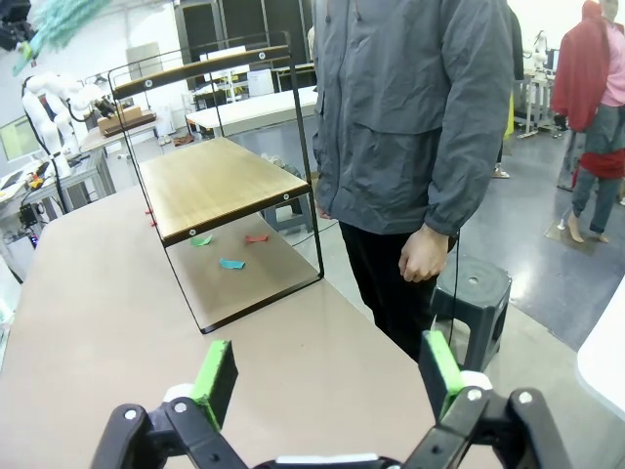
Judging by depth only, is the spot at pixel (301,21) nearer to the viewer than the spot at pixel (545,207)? No
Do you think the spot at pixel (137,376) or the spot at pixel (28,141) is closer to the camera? spot at pixel (137,376)
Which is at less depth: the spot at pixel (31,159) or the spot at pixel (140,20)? spot at pixel (31,159)
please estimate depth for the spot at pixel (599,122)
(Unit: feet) 4.3
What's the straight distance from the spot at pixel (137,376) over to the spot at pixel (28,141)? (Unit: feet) 9.7
